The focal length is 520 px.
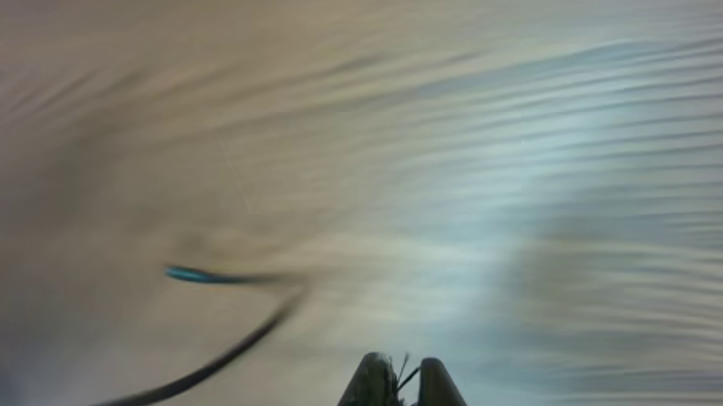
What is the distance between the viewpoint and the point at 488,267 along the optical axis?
0.319 meters

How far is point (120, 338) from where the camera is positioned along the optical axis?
40.7 cm

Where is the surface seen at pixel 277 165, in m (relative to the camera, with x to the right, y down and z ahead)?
(-0.057, -0.026, 0.366)

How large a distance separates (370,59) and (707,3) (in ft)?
0.677

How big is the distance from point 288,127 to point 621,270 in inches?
9.21

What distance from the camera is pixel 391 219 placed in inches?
13.36

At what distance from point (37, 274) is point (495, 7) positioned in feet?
1.307

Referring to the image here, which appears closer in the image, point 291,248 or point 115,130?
point 291,248

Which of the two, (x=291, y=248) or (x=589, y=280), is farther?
(x=291, y=248)

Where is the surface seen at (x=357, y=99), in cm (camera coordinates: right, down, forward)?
(-0.2, -6.9, 34.8)

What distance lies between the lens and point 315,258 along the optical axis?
1.169ft

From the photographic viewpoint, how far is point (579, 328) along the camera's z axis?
300 millimetres

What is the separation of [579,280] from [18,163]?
434 mm

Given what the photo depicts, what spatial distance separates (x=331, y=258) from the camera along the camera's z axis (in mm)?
353

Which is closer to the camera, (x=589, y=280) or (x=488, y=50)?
(x=589, y=280)

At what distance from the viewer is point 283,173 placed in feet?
1.197

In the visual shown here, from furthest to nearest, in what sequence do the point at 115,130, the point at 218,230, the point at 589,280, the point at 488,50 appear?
1. the point at 115,130
2. the point at 218,230
3. the point at 488,50
4. the point at 589,280

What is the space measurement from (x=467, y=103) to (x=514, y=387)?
179 mm

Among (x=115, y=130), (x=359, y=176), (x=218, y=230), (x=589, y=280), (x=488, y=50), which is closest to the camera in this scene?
(x=589, y=280)

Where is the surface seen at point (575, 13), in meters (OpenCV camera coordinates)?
(0.131, -0.116, 0.302)

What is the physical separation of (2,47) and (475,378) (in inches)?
17.76

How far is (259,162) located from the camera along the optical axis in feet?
1.217

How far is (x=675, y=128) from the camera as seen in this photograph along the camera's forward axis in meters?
0.283
